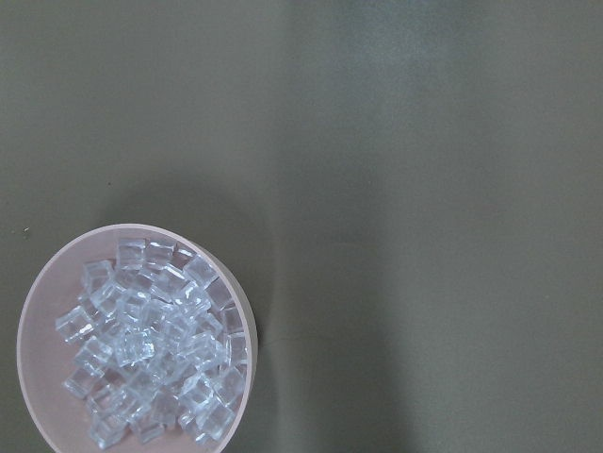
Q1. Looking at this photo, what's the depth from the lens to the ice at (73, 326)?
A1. 38.1 centimetres

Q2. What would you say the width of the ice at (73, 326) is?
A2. 2.7 centimetres

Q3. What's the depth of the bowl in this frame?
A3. 36.8 centimetres

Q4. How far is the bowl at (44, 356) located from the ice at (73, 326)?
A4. 3.2 centimetres

